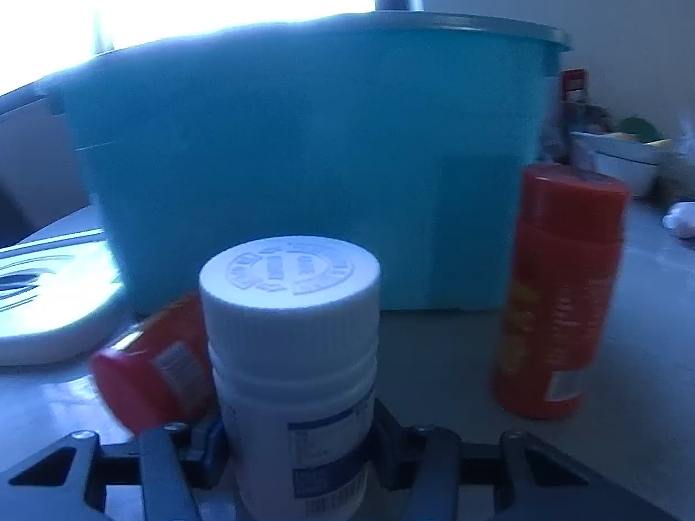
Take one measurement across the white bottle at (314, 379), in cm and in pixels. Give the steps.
Physical size: about 3.8 cm
Edges: (213, 379), (375, 379)
Apparent size = 375 - 213 = 162 px
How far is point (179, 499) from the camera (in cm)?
6.7
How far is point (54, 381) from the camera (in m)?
0.225
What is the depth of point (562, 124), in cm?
66.7
